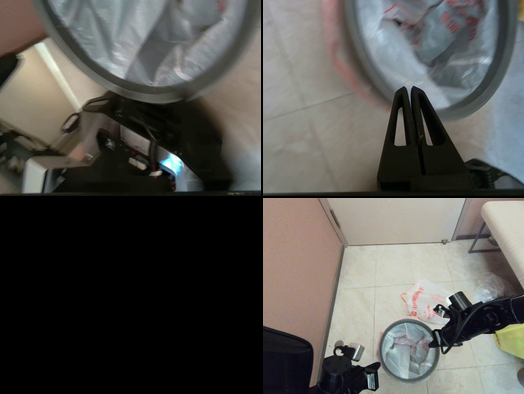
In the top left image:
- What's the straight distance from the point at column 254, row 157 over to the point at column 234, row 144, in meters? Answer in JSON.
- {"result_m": 0.079}
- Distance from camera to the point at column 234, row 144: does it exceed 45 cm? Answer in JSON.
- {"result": true}
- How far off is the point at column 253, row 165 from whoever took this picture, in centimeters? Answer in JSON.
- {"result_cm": 61.9}
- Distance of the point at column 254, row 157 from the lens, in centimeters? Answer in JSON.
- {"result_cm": 59.1}
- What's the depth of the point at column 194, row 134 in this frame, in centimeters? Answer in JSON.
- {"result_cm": 48.3}
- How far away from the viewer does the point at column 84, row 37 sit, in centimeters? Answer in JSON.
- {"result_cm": 28.5}
